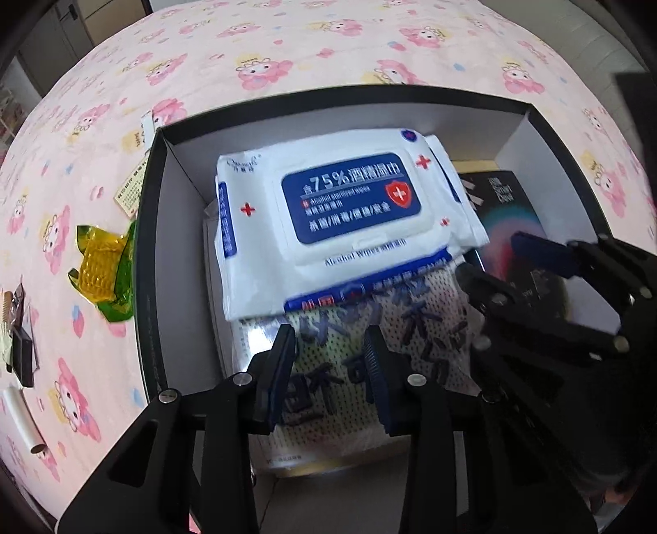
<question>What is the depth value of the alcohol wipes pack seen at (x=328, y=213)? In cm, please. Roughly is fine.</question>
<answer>roughly 13 centimetres</answer>
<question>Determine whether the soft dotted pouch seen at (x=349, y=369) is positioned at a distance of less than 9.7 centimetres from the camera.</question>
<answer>no</answer>
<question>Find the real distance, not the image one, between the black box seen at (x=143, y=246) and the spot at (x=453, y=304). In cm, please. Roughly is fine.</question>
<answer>roughly 17 centimetres</answer>
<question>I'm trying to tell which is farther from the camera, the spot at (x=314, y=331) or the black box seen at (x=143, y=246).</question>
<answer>the spot at (x=314, y=331)</answer>
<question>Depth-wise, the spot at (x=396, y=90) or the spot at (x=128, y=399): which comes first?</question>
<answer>the spot at (x=396, y=90)</answer>
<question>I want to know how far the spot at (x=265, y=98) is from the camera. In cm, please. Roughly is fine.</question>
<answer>roughly 11 centimetres</answer>
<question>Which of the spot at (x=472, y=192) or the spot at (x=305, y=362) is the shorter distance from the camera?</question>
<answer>the spot at (x=305, y=362)</answer>
